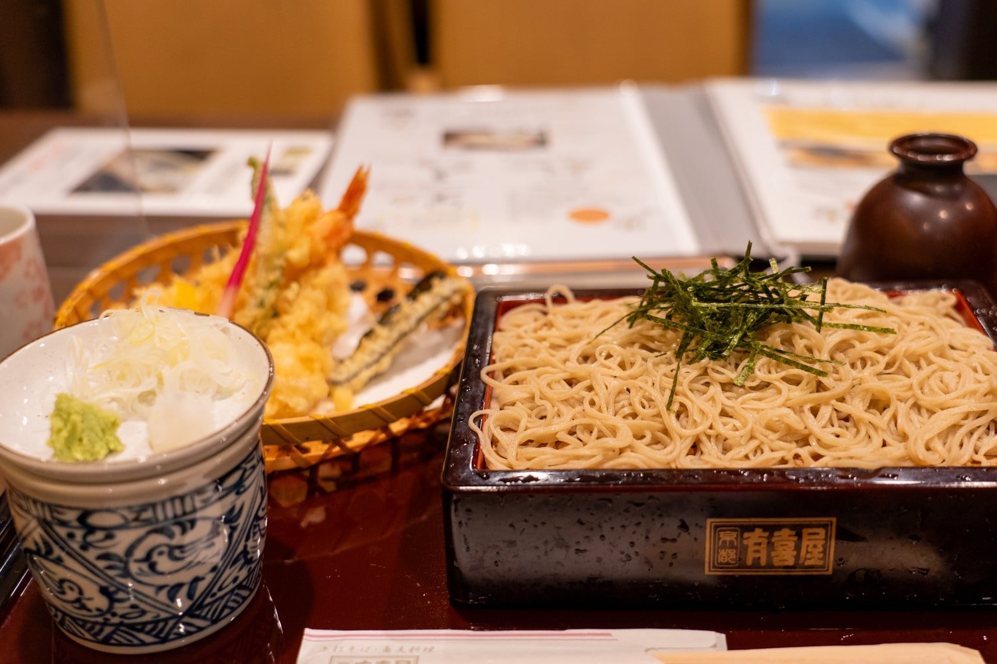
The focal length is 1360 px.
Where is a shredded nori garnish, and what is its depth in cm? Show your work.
Pixel: (737, 314)
Edge pixels: (601, 331), (894, 330)
Size in pixels = √((894 - 601)² + (331 - 330)²) = 293 px
Physical size ≈ 11.4 cm
Distance = focal length × physical size / size in pixels = 1360 × 11.4 / 293 = 52.9 cm
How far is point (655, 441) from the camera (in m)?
0.506
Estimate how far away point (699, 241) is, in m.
0.724
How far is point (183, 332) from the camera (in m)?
0.473
